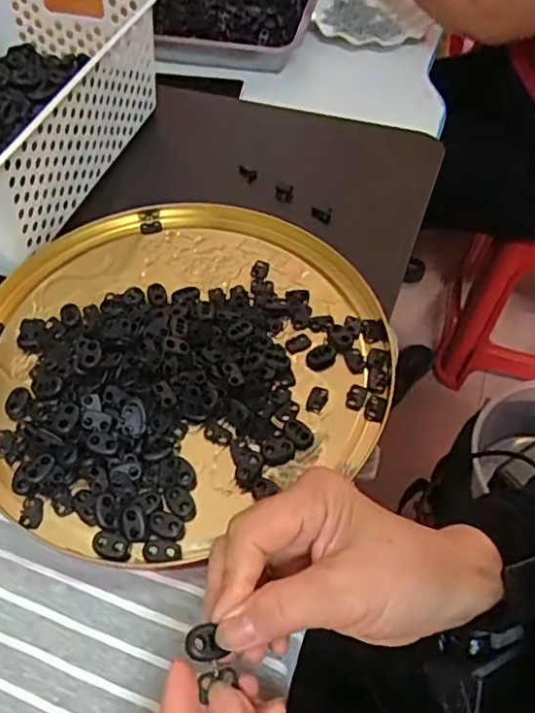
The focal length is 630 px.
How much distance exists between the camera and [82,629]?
33.9cm

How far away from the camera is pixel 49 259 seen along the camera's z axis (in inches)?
19.53

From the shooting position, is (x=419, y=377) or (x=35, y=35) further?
(x=419, y=377)

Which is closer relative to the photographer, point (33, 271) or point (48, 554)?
point (48, 554)

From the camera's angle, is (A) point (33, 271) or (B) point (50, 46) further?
(B) point (50, 46)

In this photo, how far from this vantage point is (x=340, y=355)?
0.443 meters

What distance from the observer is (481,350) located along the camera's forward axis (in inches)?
49.76

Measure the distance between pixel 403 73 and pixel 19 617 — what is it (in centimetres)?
83.4

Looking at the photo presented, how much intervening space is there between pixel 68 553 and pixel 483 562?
224mm

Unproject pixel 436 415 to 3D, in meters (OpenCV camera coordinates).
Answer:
(0.339, 0.119, 1.296)

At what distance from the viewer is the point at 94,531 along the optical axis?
36.7 cm

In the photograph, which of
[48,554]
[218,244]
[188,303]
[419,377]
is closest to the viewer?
[48,554]

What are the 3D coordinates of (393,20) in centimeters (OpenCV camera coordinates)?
(18.7, -50.1, 94.7)

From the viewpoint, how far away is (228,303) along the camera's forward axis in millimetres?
464

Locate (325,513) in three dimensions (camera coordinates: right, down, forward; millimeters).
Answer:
(26, 70, 285)

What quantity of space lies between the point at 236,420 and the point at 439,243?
3.805 ft

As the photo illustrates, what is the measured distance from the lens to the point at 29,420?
15.94 inches

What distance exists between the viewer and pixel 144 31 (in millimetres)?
566

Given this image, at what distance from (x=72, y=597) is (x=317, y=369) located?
0.212 metres

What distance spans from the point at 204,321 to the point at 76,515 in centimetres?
15.8

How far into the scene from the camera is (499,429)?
2.891 ft

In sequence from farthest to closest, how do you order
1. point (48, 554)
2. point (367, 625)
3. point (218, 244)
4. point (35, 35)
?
point (35, 35), point (218, 244), point (48, 554), point (367, 625)

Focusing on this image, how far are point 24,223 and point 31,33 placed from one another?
29.2cm
